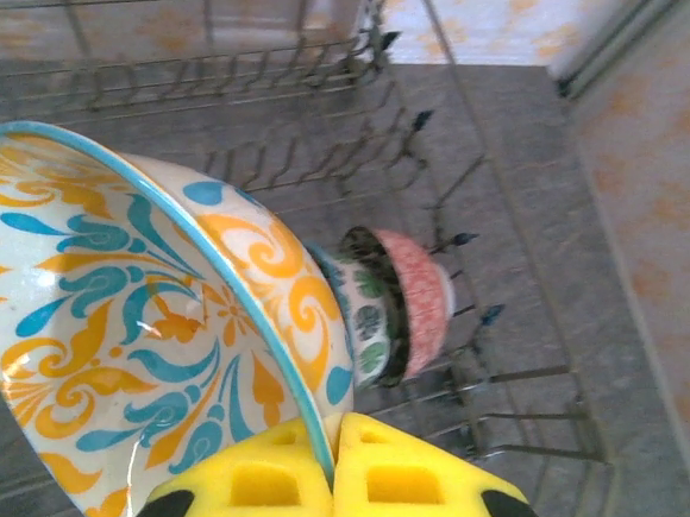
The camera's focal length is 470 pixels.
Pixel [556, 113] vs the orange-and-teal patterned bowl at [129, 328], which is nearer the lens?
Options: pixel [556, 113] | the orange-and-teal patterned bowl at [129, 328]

the orange-and-teal patterned bowl at [129, 328]

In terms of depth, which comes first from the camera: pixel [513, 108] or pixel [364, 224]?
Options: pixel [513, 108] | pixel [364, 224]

pixel [364, 224]

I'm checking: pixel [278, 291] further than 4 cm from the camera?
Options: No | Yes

Yes

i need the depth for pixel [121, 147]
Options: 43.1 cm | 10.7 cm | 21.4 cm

43.1 cm

